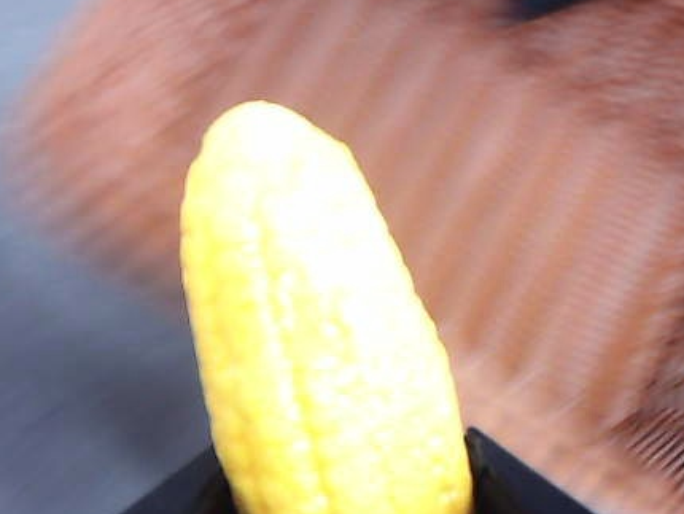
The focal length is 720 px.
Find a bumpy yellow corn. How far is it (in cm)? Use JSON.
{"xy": [320, 419], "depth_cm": 9.5}
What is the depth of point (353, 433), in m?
0.096
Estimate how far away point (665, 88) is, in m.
0.341
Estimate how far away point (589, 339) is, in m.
0.337
